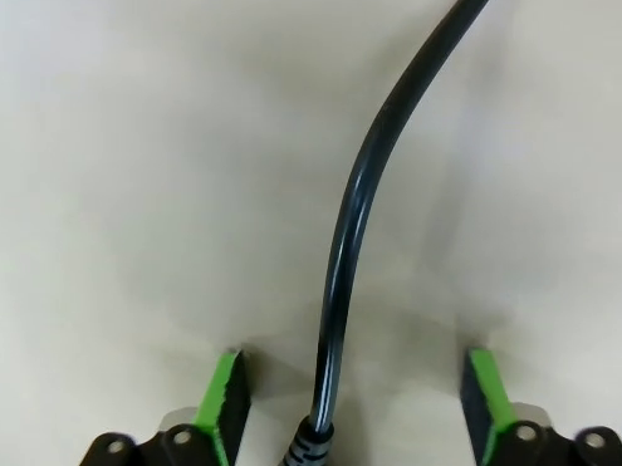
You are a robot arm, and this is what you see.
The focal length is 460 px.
Input: Between the table at <92, 119> and the spot at pixel <393, 416>, what's the distance, in mm?
Output: 142 millimetres.
Input: what depth is the table at <92, 119> at
(in mm)
Output: 132 millimetres.
Input: Depth to the spot at pixel <318, 392>, please. (in mm)
Output: 131 millimetres.
Input: What distance separates the spot at pixel <351, 425> from the camera, in mm?
Output: 153 millimetres.
Input: quick check: the spot at pixel <456, 116> or the spot at pixel <128, 325> closer to cam?
Output: The spot at pixel <456, 116>.
